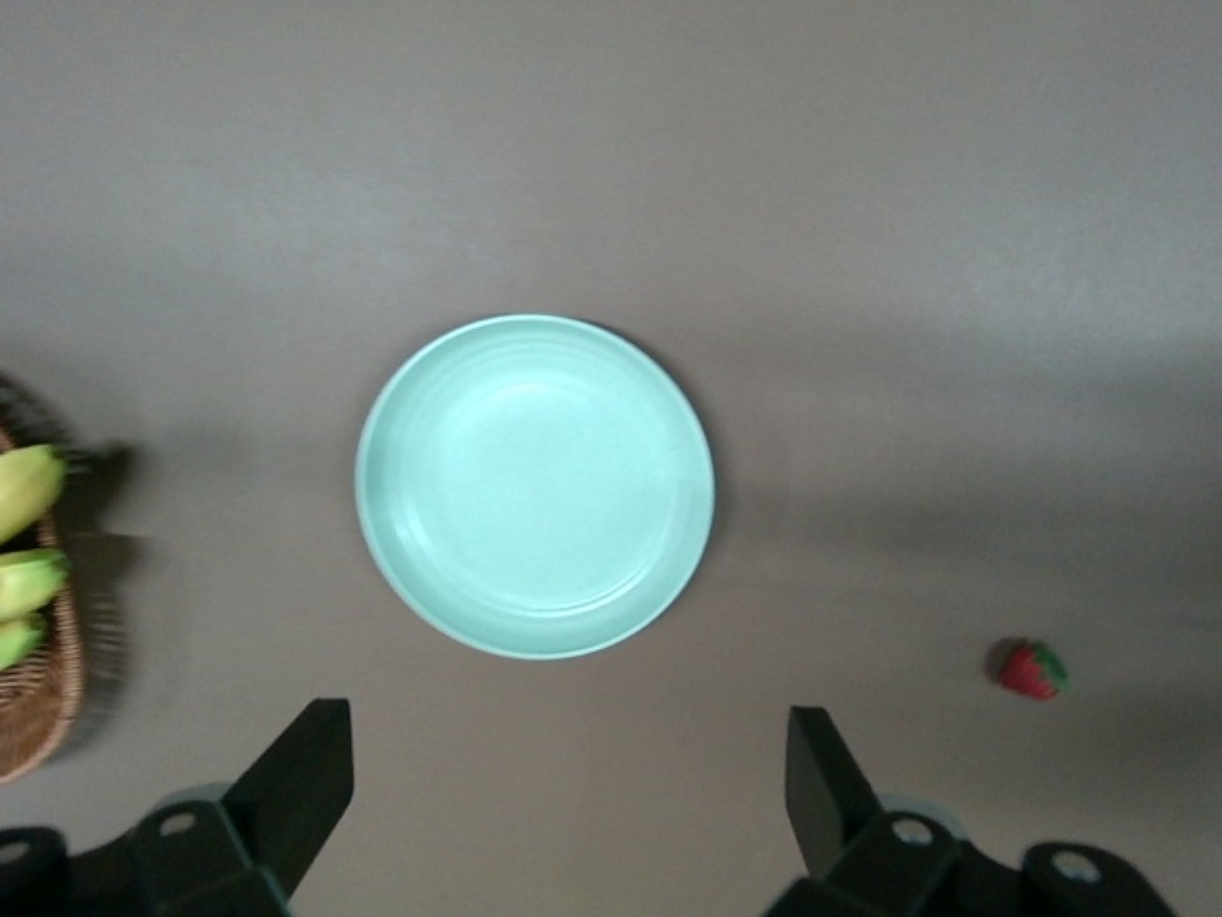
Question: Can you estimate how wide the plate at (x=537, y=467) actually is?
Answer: The real width of the plate at (x=537, y=467) is roughly 19.9 centimeters.

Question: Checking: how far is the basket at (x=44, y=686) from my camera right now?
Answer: The basket at (x=44, y=686) has a depth from the camera of 46.8 centimeters.

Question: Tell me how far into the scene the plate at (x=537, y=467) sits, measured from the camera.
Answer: Along the camera's viewing axis, the plate at (x=537, y=467) is 42.7 centimeters out.

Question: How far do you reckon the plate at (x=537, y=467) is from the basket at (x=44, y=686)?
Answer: The vector from the plate at (x=537, y=467) to the basket at (x=44, y=686) has a length of 35.1 centimeters.

